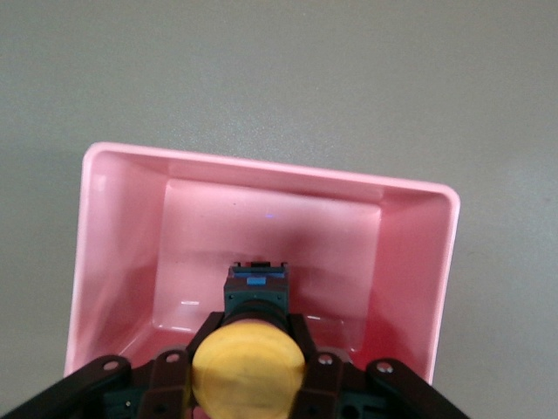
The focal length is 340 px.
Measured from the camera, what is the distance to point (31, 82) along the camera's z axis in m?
0.19

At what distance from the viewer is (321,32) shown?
7.63 inches

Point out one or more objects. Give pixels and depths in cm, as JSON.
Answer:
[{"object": "box floor", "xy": [340, 258], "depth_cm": 19.7}, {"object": "yellow cap", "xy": [248, 367], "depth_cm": 10.8}]

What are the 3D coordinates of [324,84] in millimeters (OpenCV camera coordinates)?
(25, -73, 195)

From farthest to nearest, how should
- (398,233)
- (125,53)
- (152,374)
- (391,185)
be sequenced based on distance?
(125,53) > (398,233) > (391,185) > (152,374)

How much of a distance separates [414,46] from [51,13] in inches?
8.27

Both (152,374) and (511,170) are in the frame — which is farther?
(511,170)

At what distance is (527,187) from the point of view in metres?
0.20

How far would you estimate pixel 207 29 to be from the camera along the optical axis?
193 millimetres

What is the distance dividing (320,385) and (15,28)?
245 mm

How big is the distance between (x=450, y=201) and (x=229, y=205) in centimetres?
11.6

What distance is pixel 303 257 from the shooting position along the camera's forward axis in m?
0.20

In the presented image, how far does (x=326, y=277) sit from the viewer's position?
19.8cm

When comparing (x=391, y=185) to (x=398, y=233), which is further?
(x=398, y=233)

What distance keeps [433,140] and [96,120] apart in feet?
0.65

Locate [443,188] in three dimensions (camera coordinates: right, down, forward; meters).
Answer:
(0.061, -0.009, 0.126)

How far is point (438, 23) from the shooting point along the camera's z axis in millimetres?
194

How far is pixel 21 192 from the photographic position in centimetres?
19.7
